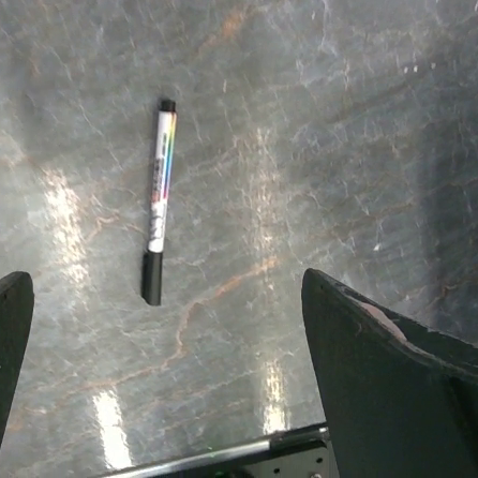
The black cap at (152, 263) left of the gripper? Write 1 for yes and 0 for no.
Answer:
1
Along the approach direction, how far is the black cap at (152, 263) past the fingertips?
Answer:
103 millimetres
